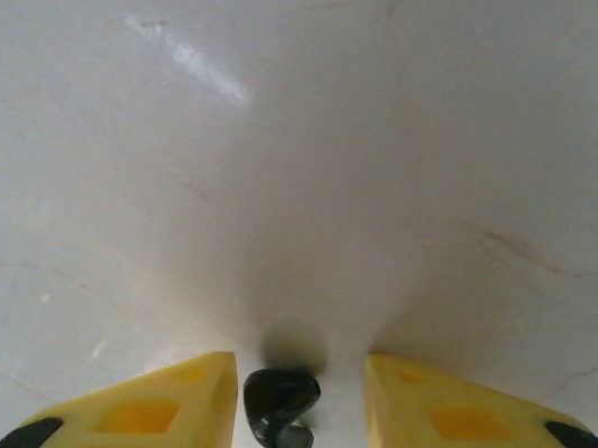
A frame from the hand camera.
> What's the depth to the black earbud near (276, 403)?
92 mm.
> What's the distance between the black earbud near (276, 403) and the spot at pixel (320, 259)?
35 mm.
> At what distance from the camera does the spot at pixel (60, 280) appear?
101 mm.
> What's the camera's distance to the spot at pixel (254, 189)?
73 mm.
